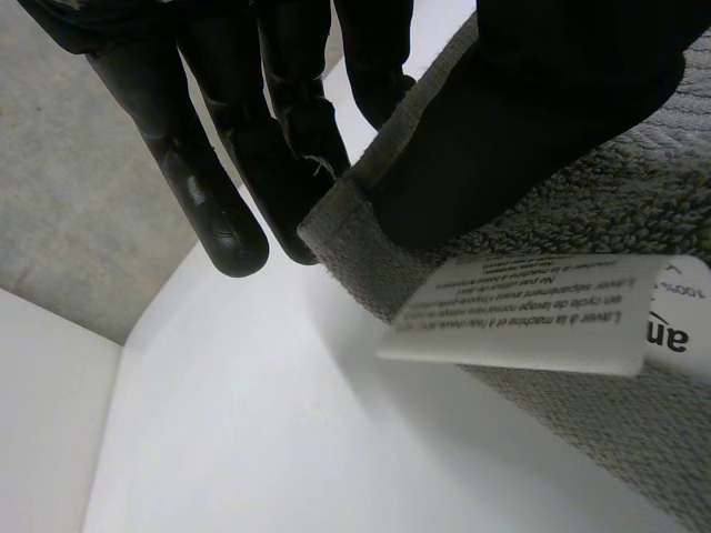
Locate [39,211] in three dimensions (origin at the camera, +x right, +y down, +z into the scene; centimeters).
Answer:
(-36.8, -6.8, 50.1)

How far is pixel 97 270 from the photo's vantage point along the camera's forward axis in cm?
54.4

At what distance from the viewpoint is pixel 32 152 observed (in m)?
0.481

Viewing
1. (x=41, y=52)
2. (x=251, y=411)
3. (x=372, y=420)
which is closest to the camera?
(x=372, y=420)

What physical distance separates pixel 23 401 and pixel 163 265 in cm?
22.8

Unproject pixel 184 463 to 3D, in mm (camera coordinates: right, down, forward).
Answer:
(-98, 110, 247)

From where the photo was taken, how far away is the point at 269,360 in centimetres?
24.2

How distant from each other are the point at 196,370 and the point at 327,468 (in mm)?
190

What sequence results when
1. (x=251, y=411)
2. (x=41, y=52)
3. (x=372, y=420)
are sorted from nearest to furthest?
(x=372, y=420) → (x=251, y=411) → (x=41, y=52)

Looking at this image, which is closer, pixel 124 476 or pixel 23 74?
pixel 124 476

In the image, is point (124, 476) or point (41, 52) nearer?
point (124, 476)

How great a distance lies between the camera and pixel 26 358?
429 mm

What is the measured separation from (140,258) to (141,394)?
23.1 cm

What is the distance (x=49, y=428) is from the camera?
374 millimetres

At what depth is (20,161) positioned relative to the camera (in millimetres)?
480

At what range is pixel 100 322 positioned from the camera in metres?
0.565

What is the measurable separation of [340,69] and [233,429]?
0.456 m

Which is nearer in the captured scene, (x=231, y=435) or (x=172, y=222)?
(x=231, y=435)

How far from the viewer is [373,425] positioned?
15.5cm

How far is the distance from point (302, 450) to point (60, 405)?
348 mm

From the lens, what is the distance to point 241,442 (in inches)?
8.43

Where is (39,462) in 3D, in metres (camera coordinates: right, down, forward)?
(-0.249, 0.151, 0.340)

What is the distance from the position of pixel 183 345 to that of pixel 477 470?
31.0 centimetres
